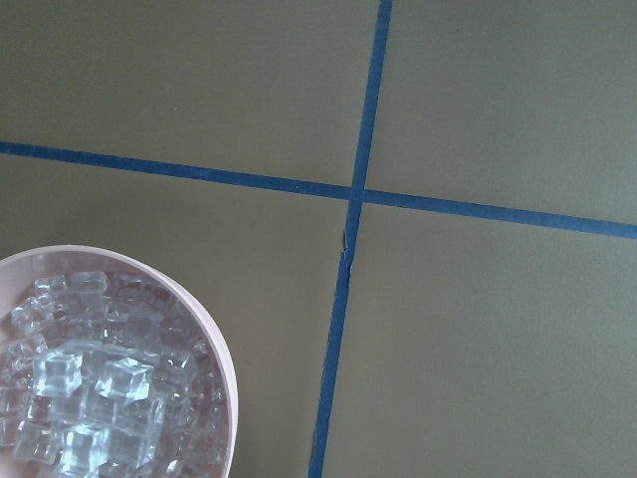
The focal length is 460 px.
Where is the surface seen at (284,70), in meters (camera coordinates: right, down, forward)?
(-0.028, -0.132, 0.363)

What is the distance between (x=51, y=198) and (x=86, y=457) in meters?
0.202

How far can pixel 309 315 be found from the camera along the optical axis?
35.3cm

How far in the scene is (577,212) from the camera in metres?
0.339

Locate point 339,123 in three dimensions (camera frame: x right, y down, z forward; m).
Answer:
(0.016, -0.088, 0.357)

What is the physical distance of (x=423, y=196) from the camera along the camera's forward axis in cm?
35.0

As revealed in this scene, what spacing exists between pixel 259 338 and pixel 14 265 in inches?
6.69

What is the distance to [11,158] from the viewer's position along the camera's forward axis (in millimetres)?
380

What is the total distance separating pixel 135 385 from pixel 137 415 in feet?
0.064

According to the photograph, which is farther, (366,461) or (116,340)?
(366,461)

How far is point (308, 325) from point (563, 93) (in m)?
0.260

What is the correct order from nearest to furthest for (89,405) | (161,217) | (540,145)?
(89,405) < (540,145) < (161,217)

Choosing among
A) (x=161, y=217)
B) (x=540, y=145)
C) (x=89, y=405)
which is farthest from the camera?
(x=161, y=217)

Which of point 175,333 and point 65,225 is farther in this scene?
point 65,225

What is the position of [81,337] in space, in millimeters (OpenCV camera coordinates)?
(-164, 68, 316)

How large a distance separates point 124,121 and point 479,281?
306 mm

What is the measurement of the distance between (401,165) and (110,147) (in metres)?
0.234

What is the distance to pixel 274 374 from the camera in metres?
0.353

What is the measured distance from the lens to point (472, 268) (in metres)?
0.344

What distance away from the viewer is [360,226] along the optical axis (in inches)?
13.89

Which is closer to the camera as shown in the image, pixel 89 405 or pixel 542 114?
pixel 89 405

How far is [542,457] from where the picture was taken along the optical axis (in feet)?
1.097

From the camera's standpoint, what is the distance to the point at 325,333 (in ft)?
1.153
